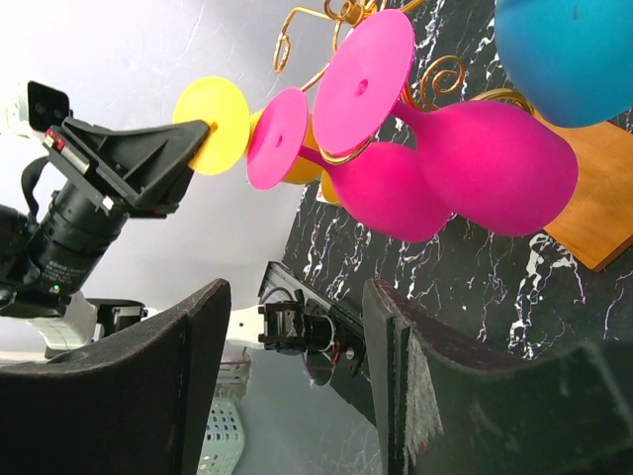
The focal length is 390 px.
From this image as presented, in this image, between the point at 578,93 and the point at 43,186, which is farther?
the point at 43,186

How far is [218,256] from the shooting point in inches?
35.47

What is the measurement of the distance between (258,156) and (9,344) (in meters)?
0.747

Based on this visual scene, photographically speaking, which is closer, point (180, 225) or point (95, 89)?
point (95, 89)

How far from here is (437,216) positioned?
1.104 ft

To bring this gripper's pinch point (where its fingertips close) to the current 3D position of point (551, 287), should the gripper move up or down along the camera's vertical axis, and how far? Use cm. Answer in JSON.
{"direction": "down", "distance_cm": 3.4}

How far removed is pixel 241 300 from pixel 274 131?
73.1 cm

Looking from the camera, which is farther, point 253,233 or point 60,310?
point 253,233

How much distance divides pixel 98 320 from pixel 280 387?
0.402 m

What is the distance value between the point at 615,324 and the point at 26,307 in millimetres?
560

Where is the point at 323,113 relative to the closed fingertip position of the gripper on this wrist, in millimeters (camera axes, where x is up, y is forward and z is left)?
(89, 71, -12)

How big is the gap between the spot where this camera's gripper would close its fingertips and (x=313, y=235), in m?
0.699

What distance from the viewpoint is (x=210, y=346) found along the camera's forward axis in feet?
0.379

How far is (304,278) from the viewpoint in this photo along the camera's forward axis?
842mm

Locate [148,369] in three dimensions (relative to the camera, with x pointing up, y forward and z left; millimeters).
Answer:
(-24, 71, 31)

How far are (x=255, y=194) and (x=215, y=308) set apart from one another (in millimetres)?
803

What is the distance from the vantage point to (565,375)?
3.9cm

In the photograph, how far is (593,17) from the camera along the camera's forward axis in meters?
0.202

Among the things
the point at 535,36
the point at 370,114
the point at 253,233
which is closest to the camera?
the point at 370,114

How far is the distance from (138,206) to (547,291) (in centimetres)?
42.3

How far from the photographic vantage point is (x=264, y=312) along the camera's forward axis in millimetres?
634

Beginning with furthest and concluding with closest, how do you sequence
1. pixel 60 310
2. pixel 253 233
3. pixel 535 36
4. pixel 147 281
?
1. pixel 253 233
2. pixel 147 281
3. pixel 60 310
4. pixel 535 36

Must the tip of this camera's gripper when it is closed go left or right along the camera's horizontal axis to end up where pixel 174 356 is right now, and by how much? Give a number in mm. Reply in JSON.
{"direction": "left", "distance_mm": 23}

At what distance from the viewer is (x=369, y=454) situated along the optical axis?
1.932 ft

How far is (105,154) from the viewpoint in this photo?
1.035 feet

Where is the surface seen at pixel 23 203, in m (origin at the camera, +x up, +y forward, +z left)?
(0.068, 0.695, 0.531)

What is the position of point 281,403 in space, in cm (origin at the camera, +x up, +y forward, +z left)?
(-34.1, 81.7, 7.5)
